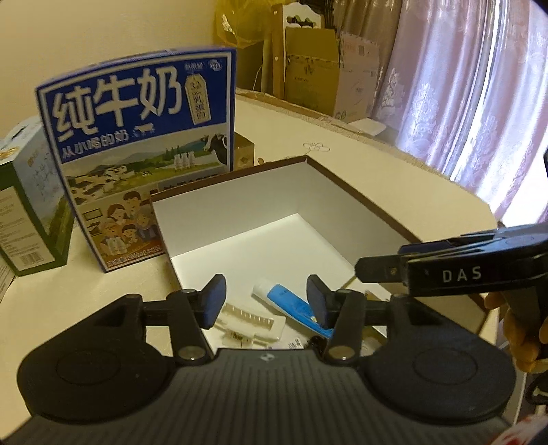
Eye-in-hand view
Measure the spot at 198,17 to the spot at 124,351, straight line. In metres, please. 1.300
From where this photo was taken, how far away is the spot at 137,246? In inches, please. 13.2
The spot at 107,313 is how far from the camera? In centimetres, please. 7.4
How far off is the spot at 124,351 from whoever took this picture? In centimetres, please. 5.5
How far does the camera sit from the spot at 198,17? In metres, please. 0.885
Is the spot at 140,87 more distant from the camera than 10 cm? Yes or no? yes
